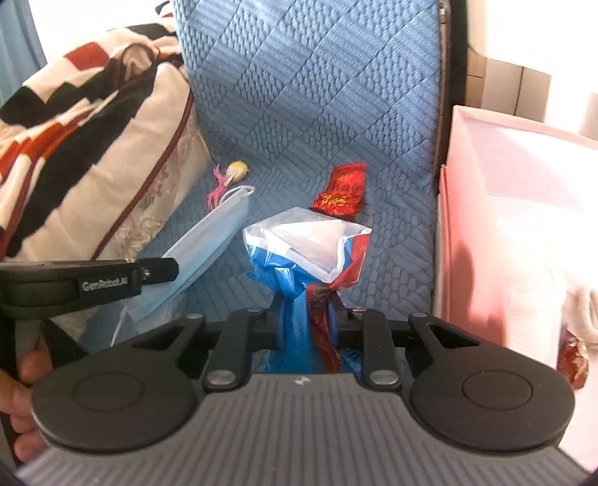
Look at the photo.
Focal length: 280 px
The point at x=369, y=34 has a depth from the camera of 24.7cm.
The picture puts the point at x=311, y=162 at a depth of 39.9cm.
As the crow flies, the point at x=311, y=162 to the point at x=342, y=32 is 19.4cm.
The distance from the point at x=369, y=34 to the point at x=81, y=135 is 38.6cm.
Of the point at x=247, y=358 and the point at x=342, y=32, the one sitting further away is the point at x=342, y=32.
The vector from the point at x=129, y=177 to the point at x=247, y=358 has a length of 34.0cm.
